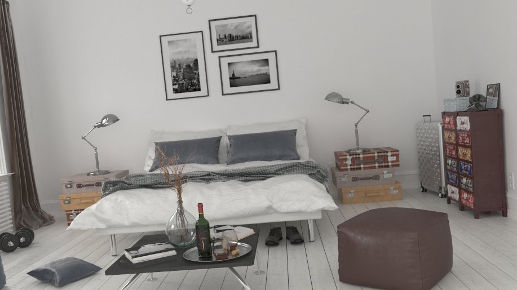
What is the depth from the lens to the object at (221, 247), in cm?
275.8
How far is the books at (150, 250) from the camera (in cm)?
296.0
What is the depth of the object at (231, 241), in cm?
292.3
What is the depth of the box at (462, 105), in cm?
480.4
